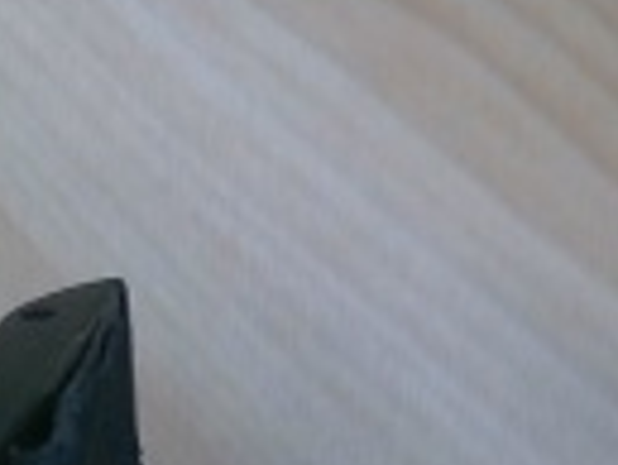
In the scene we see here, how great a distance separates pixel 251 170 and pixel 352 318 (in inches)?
1.07

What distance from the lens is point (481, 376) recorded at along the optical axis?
148mm

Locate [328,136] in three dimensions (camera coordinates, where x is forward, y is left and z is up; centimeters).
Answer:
(16.2, -0.3, 1.5)

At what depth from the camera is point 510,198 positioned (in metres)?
0.163

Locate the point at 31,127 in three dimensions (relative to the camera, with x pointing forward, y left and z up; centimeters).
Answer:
(15.3, 4.0, 1.5)

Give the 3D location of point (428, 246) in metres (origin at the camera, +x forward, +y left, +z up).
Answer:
(0.156, -0.018, -0.002)

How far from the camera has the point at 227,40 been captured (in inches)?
6.57

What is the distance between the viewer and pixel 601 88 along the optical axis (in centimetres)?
17.8

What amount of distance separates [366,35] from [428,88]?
0.014 metres

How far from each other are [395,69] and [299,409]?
2.39 inches

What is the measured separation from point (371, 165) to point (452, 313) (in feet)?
0.088

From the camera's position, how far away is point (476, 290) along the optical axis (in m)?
0.155

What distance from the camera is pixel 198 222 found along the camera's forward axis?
0.151 meters

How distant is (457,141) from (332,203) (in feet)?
0.081

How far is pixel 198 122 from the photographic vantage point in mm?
159

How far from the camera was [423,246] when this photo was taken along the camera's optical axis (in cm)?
15.6

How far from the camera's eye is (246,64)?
16.6 centimetres
